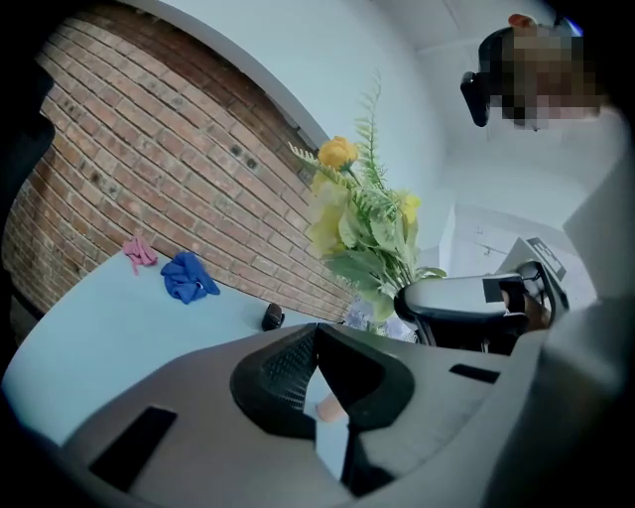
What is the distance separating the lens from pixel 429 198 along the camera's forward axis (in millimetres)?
1057

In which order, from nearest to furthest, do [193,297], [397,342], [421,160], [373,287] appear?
[397,342] → [373,287] → [193,297] → [421,160]

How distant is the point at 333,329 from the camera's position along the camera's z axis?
0.313ft

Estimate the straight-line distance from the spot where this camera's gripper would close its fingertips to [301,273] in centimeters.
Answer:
62.9

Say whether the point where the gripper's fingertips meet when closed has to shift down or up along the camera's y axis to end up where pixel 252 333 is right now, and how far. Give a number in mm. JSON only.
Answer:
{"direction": "down", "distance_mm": 190}

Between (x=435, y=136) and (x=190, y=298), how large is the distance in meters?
1.943

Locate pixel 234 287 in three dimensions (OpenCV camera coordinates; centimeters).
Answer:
(-33.2, 14.9, 56.3)

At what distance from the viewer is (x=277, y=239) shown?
0.612 meters

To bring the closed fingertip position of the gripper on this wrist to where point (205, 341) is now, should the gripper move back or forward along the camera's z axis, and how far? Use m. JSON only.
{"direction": "forward", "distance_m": 0.141}

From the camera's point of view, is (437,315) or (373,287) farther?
(373,287)

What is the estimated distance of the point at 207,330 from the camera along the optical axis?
0.283 meters

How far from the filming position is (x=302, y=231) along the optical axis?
2.192ft

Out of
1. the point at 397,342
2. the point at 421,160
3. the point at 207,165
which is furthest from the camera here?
the point at 421,160

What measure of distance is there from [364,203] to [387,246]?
0.039 metres

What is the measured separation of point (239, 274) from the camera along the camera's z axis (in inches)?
22.14

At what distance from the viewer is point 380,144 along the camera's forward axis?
23.66 inches

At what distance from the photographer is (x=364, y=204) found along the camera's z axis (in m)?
0.115

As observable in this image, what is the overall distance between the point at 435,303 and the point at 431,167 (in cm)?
148.2

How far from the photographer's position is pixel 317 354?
0.098 m

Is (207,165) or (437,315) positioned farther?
(207,165)

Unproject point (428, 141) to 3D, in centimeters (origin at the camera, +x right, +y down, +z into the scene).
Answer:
(91.4, -89.3, 88.4)

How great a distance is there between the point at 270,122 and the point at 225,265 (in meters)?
0.568

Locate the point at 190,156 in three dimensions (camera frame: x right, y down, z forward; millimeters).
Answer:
(-400, -305, 350)

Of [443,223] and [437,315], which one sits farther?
[443,223]

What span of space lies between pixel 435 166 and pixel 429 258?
2.785ft

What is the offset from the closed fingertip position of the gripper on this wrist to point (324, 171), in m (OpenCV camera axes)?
(0.000, -0.124, 0.013)

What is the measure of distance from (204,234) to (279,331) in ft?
1.715
